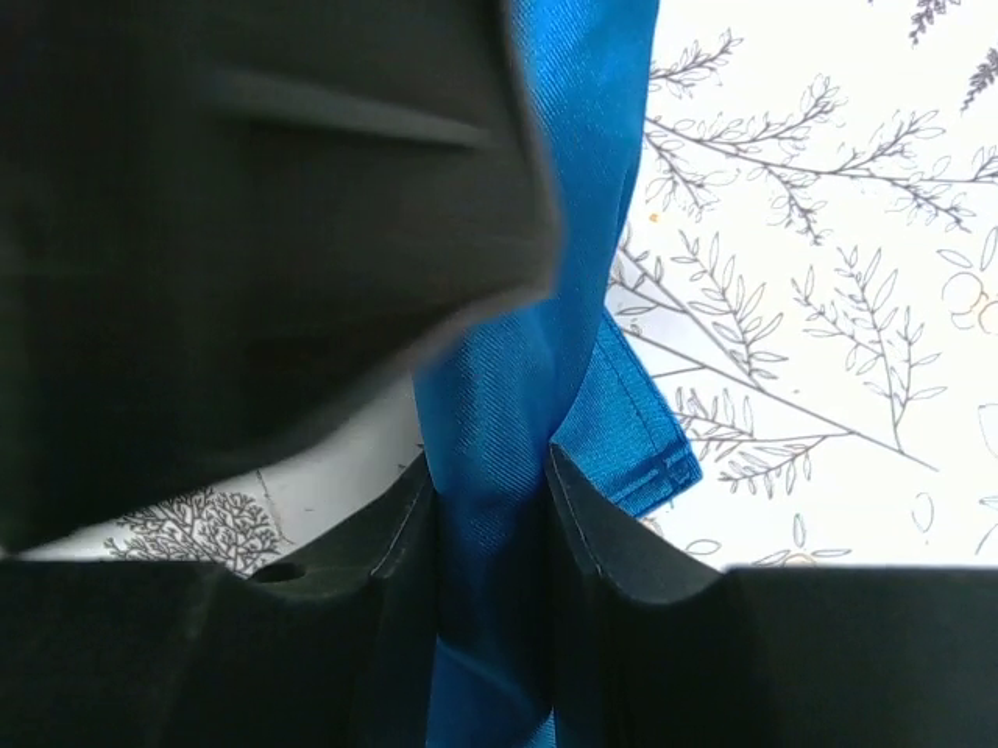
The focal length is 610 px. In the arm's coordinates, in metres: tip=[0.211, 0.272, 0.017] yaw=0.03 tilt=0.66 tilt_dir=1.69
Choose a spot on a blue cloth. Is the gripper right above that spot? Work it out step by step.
Blue cloth: at (546, 374)
Going straight down, the gripper lands at: (493, 459)
Error right in the picture ≈ 0.012 m
Error up in the picture ≈ 0.023 m
Picture right, in the arm's axes = (cos(yaw), sin(yaw)) = (cos(0.03), sin(0.03)) = (1.000, 0.030)
Picture up, in the arm's axes = (-sin(yaw), cos(yaw)) = (-0.030, 1.000)
Move = error right × picture right + error up × picture up = 0.012 × (1.000, 0.030) + 0.023 × (-0.030, 1.000) = (0.011, 0.023) m
Goal = tip + move = (0.211, 0.272) + (0.011, 0.023) = (0.222, 0.295) m
Distance to move = √(0.011² + 0.023²) = 0.025 m
Lined up (within 0.02 m)? 0.025 ≥ 0.02, so no
